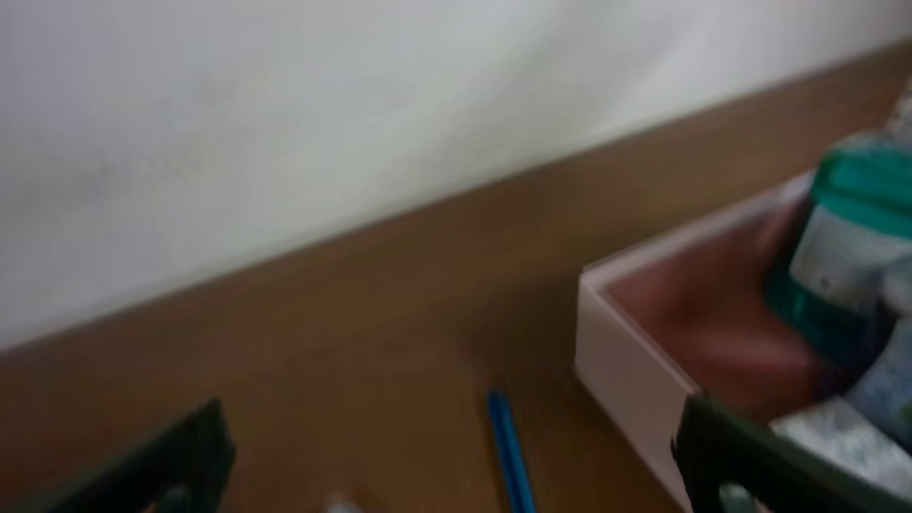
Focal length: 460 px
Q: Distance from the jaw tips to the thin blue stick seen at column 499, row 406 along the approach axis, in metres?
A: 0.163 metres
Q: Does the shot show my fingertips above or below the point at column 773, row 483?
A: above
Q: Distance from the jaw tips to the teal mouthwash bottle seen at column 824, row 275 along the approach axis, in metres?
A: 0.183 metres
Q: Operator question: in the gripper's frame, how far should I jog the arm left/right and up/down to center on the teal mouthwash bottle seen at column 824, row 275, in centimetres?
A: right: 23.1 centimetres; down: 6.4 centimetres
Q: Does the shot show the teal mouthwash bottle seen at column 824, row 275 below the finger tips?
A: no
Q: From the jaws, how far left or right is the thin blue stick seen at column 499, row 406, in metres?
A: right: 0.029 metres
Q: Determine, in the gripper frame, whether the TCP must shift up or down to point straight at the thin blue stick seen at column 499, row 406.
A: down
